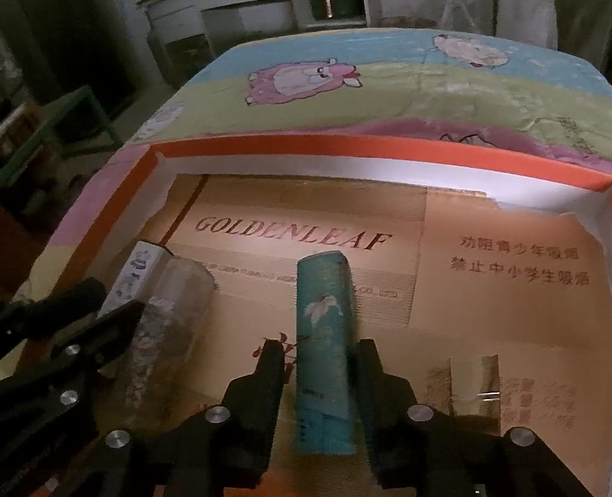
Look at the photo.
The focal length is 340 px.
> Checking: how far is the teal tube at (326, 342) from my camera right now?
4.8 inches.
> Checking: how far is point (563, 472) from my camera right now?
1.7 inches.
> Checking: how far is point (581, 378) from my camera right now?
3.8 inches.
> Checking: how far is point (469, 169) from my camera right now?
6.2 inches.
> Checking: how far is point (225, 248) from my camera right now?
7.1 inches.
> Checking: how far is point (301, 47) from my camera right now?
14.8 inches.
